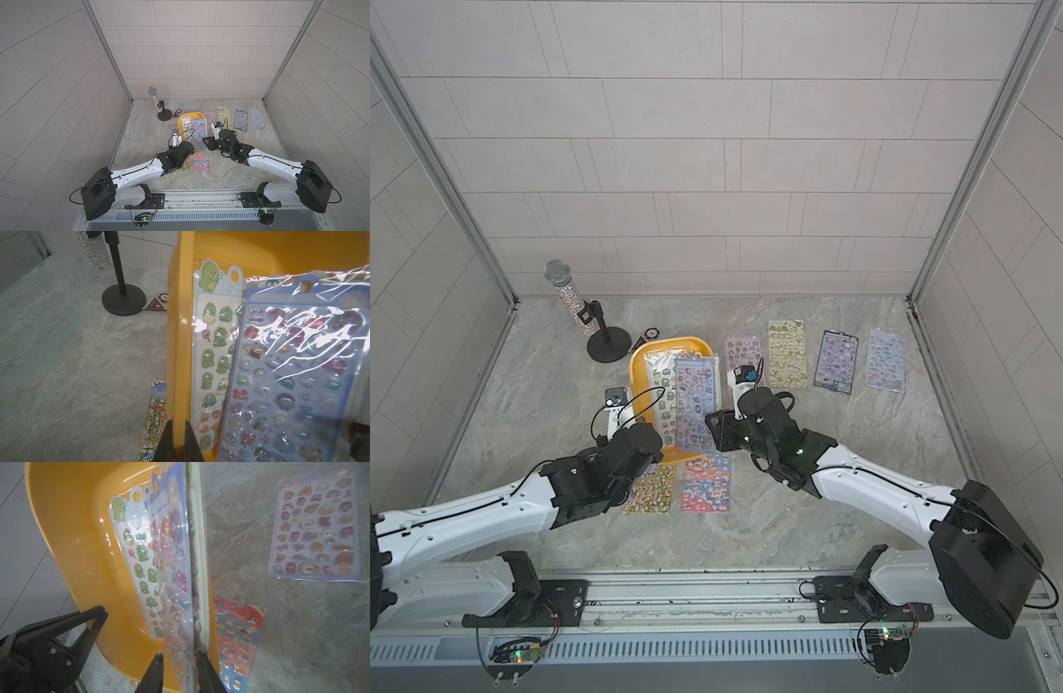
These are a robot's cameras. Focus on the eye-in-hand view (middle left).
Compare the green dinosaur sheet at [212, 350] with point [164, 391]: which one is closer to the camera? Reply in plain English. Looking at the green dinosaur sheet at [212, 350] and point [164, 391], what sits nearer the lens is the green dinosaur sheet at [212, 350].
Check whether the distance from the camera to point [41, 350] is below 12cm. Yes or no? no
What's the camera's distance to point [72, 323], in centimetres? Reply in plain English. Point [72, 323] sits 28.7cm from the camera.
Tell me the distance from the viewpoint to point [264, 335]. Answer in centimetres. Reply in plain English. Relative to the camera, point [264, 335] sits at a depth of 11.7cm.
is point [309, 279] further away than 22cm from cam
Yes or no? no
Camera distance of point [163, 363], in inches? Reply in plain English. Along the camera's viewing axis, point [163, 363] is 10.5in out.
